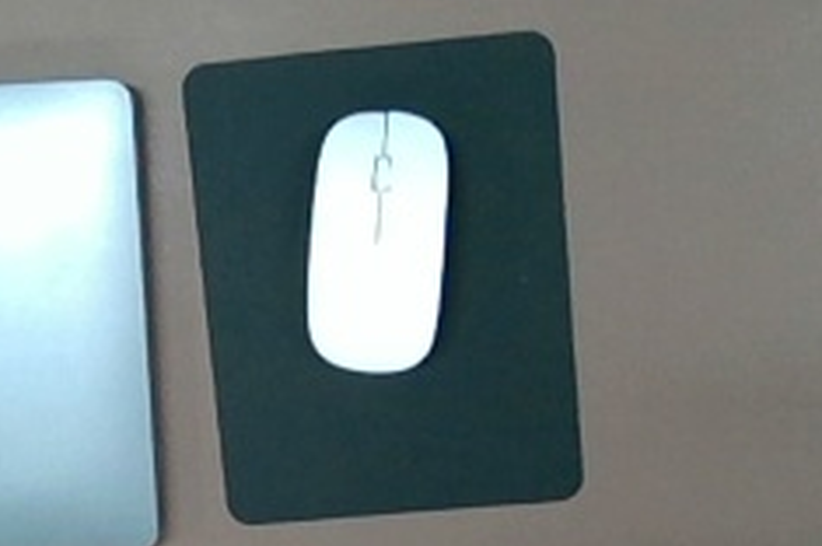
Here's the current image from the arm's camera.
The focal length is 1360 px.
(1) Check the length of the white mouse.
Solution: 11.2 cm.
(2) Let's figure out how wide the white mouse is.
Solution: 5.8 cm.
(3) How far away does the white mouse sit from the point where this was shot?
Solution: 58.3 cm.
